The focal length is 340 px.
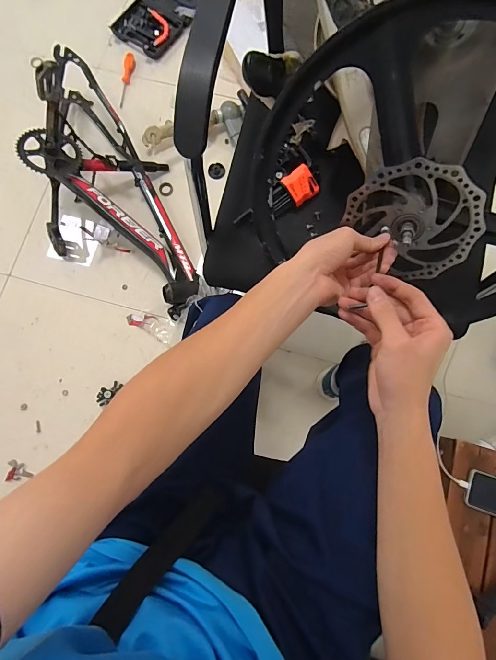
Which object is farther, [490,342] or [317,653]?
[490,342]

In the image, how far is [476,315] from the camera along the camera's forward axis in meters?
0.51

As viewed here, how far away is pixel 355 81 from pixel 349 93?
14 millimetres

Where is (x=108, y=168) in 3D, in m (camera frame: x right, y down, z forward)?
(-0.428, -0.496, 1.051)

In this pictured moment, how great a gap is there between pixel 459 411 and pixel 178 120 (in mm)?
1065

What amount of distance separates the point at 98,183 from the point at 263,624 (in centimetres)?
120.0

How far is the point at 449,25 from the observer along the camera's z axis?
39.4 centimetres

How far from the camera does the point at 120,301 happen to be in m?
1.05

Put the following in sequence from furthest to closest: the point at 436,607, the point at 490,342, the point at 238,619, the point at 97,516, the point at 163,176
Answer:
the point at 163,176
the point at 490,342
the point at 238,619
the point at 436,607
the point at 97,516

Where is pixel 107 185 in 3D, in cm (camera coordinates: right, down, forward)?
(-46.4, -47.8, 113.5)

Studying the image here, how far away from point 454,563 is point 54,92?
4.298 ft

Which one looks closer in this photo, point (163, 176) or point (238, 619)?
point (238, 619)

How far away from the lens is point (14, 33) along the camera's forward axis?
1.27 meters

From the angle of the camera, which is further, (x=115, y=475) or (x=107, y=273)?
(x=107, y=273)

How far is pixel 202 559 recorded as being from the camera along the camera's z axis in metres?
0.40

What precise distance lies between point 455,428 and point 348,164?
85.0cm

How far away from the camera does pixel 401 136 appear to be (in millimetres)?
386

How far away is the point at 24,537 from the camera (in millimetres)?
193

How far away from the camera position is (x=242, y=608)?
36.3cm

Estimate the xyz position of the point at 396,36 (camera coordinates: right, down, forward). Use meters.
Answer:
(0.143, -0.283, 0.330)

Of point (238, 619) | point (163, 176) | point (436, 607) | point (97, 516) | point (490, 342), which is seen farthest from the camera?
point (163, 176)

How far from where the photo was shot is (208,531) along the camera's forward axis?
411 millimetres

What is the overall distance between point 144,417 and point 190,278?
78.2 centimetres
